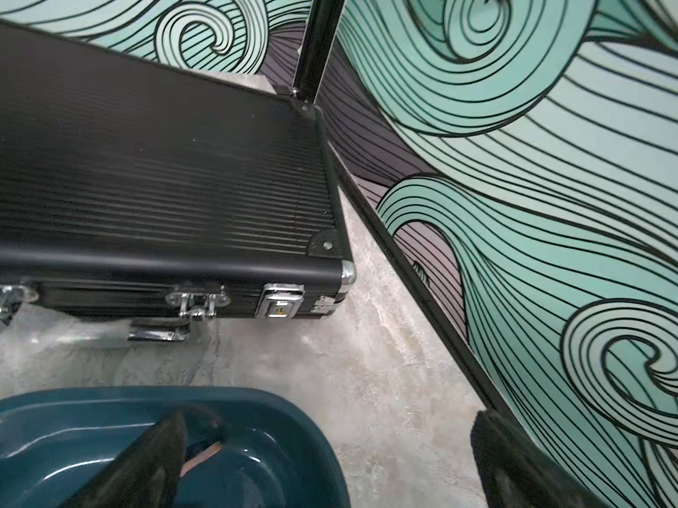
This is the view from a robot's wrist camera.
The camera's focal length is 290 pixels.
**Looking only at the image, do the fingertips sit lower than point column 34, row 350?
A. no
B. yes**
B

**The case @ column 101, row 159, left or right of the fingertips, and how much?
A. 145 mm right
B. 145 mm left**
B

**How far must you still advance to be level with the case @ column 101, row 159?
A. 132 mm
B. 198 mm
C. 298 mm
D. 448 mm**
A

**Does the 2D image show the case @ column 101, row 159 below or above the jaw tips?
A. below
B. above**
B

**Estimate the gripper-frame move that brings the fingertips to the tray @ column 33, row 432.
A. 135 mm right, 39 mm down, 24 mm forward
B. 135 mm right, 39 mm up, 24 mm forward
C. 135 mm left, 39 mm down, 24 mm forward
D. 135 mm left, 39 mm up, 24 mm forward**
C

